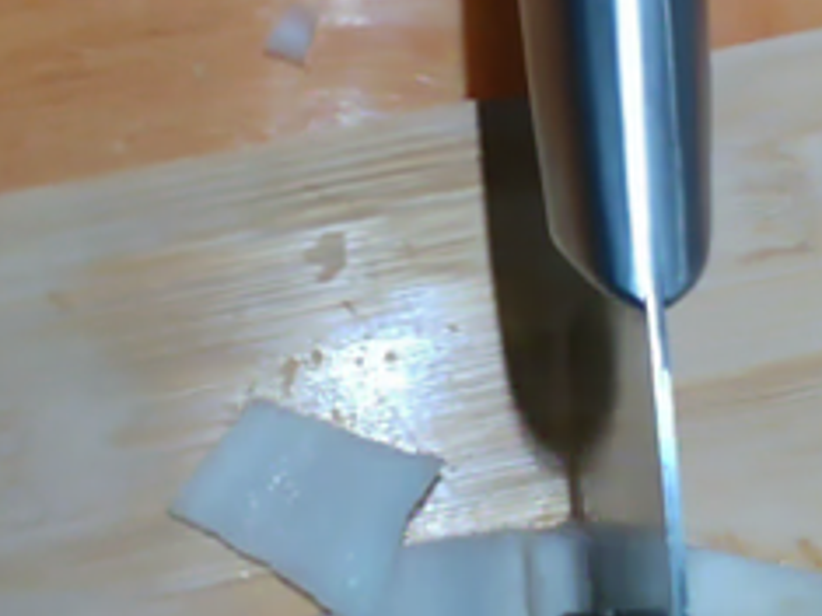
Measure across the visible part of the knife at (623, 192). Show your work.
Physical span: about 1.8 cm
Edges: (546, 197), (703, 188)
Span in pixels = sqrt((703 - 546)^2 + (197 - 188)^2) = 157 px
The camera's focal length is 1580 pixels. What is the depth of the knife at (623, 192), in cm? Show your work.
Distance = focal length * physical span / span in pixels = 1580 * 1.8 / 157 = 18.1 cm
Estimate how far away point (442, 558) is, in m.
0.26
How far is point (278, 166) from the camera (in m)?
0.26
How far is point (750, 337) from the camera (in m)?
0.26
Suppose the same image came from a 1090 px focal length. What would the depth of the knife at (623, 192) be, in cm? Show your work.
Distance = focal length * physical span / span in pixels = 1090 * 1.8 / 157 = 12.5 cm
